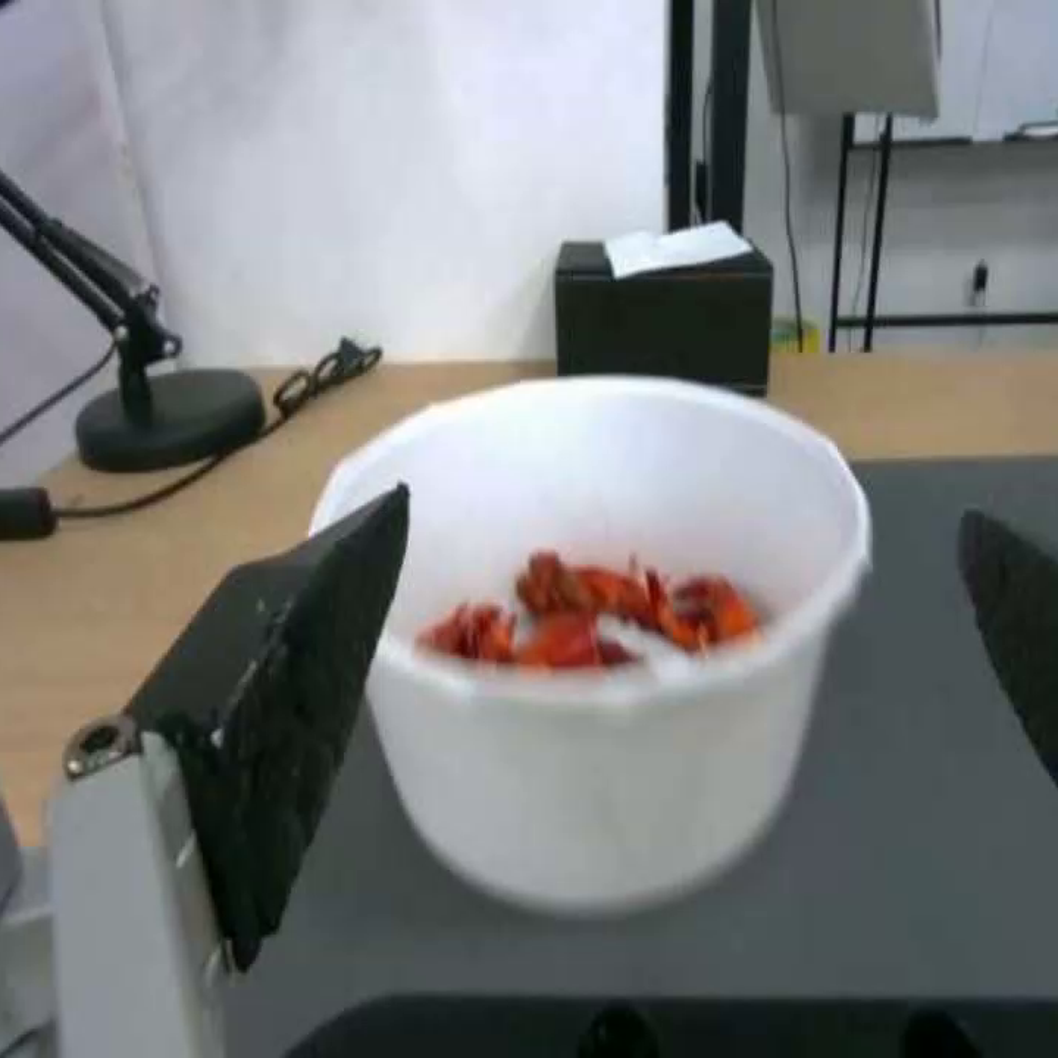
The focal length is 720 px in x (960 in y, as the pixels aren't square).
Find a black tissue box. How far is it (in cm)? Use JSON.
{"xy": [697, 325], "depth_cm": 66.1}
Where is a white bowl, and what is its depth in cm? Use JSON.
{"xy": [565, 791], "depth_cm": 24.3}
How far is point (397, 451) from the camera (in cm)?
34.6
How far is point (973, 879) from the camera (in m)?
0.29
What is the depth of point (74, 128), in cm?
67.3
